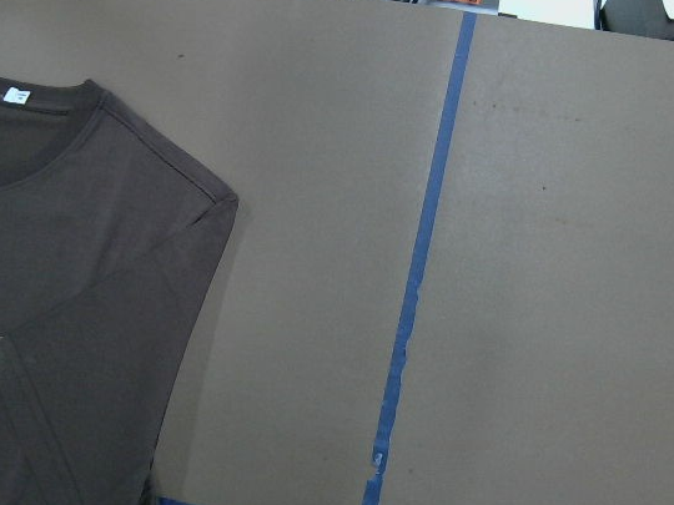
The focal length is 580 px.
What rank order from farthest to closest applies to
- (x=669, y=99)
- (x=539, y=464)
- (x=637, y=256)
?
(x=669, y=99) > (x=637, y=256) > (x=539, y=464)

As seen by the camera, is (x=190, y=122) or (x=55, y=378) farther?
(x=190, y=122)

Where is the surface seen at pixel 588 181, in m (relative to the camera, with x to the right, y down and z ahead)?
(0.179, -0.051, 0.419)

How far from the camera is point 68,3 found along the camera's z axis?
475 mm

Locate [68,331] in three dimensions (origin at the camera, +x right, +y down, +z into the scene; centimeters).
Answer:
(-19.0, 5.6, 40.2)

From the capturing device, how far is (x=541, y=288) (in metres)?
0.400

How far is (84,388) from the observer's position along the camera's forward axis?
390mm

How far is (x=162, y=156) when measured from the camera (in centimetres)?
43.5

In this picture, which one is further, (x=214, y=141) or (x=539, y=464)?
(x=214, y=141)

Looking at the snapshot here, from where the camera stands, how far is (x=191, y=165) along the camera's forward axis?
432 millimetres

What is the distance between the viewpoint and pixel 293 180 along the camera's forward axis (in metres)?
0.427

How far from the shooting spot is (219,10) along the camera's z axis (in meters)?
0.468

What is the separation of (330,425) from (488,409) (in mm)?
104

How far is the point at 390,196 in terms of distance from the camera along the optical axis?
16.59 inches

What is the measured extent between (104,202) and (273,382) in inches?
7.32

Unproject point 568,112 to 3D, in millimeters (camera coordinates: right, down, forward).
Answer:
(171, -103, 434)

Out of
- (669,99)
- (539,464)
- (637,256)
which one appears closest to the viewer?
(539,464)

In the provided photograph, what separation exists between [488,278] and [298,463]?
0.586 feet

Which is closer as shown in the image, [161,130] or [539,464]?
[539,464]

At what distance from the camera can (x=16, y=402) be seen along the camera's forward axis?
15.30 inches

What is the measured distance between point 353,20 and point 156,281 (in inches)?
10.04

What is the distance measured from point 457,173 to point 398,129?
0.182 feet

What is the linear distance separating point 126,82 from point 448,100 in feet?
0.827
